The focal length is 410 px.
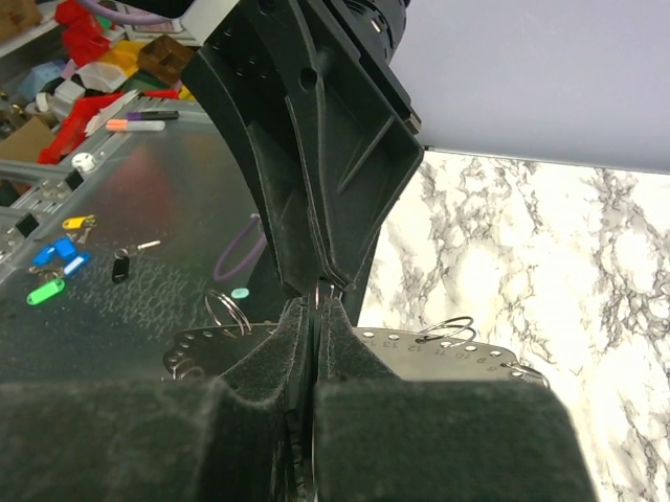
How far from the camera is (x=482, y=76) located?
2.244 ft

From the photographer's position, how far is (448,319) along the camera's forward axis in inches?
19.80

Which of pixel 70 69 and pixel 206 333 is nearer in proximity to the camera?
pixel 206 333

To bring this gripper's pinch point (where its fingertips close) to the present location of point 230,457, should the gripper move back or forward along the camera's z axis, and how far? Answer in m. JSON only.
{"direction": "back", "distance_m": 0.108}

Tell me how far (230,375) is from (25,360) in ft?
1.83

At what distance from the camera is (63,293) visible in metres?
0.56

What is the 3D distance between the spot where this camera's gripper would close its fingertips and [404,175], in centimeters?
7.9

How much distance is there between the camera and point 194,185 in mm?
706

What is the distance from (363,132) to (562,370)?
40.0 cm

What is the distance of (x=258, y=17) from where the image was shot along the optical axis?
16.0 centimetres

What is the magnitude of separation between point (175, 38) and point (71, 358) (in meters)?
2.17

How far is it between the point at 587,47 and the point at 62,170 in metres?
0.89

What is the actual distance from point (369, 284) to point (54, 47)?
232.9 centimetres

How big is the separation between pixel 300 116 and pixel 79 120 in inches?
56.64

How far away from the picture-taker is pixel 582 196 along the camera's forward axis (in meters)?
0.64

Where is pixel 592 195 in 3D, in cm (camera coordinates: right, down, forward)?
(40.1, -9.3, 64.1)

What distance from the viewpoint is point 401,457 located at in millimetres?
29

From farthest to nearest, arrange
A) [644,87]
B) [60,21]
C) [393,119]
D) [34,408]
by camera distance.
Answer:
[60,21] > [644,87] > [393,119] > [34,408]

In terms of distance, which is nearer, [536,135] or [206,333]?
[206,333]

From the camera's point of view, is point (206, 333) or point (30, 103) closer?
point (206, 333)

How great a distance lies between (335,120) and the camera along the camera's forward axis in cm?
17.5

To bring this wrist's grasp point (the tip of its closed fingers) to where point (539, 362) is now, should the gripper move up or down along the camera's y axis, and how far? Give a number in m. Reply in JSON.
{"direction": "down", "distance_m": 0.103}

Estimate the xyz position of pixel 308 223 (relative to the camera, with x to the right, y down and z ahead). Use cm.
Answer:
(-1.2, -1.3, 17.1)

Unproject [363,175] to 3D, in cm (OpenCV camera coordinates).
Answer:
(1.1, -3.4, 17.9)

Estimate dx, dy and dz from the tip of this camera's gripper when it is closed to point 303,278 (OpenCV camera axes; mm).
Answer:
(-8, -10, 17)

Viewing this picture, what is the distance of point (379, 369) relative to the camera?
0.08m

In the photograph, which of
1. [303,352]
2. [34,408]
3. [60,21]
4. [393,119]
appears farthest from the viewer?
[60,21]
